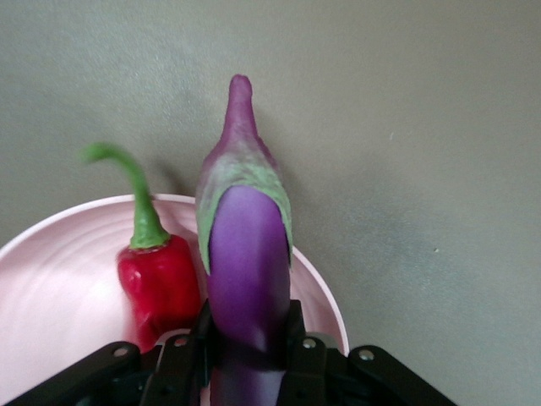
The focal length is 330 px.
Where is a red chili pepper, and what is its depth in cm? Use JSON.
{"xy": [156, 270], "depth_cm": 14.8}
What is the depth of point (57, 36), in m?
0.155
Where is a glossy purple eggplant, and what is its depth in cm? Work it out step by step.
Location: (243, 202)
Opposite edges: (199, 243), (290, 238)
Apparent size = sqrt((290 - 199)**2 + (243 - 238)**2) = 91 px
Real size ~ 3.4 cm
Depth = focal length * real size / apparent size = 330 * 3.4 / 91 = 12.3 cm
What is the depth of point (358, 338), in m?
0.201
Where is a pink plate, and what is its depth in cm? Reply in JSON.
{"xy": [62, 304], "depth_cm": 17.0}
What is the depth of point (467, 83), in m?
0.181
